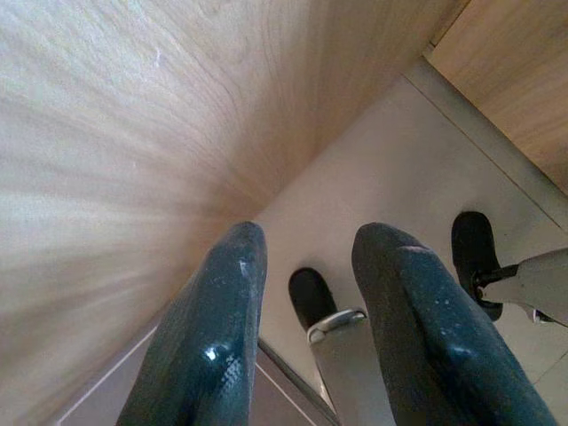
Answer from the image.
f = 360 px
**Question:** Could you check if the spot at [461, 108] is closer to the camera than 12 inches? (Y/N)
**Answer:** N.

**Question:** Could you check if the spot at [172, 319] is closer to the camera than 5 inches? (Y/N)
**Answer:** Y.

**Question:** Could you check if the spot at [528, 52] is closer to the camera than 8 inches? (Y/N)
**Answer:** N.

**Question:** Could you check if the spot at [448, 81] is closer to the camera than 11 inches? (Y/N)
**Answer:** N.

